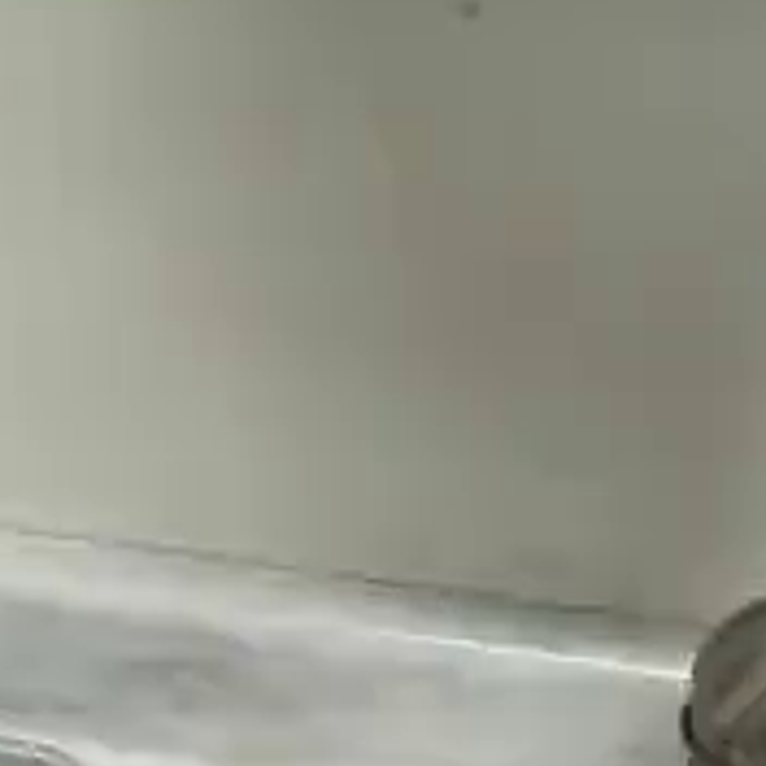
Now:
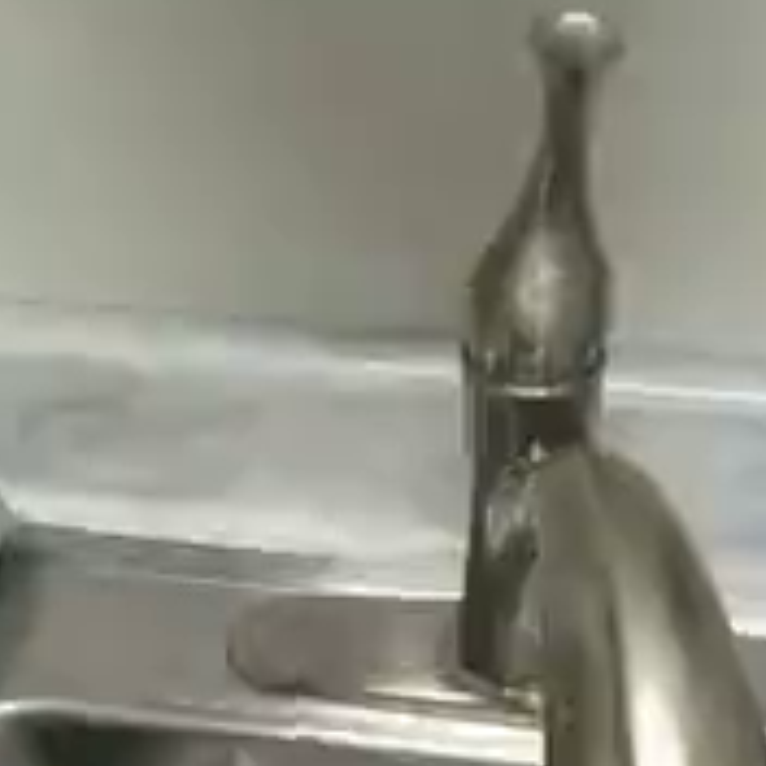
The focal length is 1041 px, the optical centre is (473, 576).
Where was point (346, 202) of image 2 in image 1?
[513, 471]
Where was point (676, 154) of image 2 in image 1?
out of view
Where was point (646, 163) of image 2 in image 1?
out of view
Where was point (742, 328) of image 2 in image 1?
out of view
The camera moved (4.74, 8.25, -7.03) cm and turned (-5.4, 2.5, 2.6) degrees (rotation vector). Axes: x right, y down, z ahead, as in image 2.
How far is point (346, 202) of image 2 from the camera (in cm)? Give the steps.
Same point in image 1: (513, 471)
Lens distortion: small
With the camera's turn undone = (513, 471) rotated by (5.4, -2.5, -2.6) degrees = (461, 370)
Disparity in y = 370 - 202 = 168 px
Pixels from centre = 370 - 576 = -206 px
Depth = (focal length * move down - pixels from centre * move ahead) / disparity = (1041 * 8.25 - (-206) * (-7.03)) / 168 = (8588.25 - 1448.18) / 168 = 7140.07 / 168 = 42.5 cm
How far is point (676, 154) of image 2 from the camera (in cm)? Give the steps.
Same point in image 1: out of view, so can't triangulate
Depth by eye: about 38.9 cm
